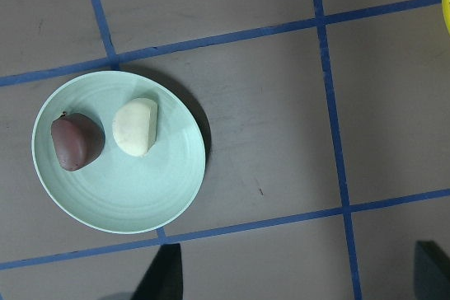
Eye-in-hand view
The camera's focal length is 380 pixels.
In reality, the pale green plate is 19.7 centimetres wide.
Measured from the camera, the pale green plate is 47.3 centimetres away.
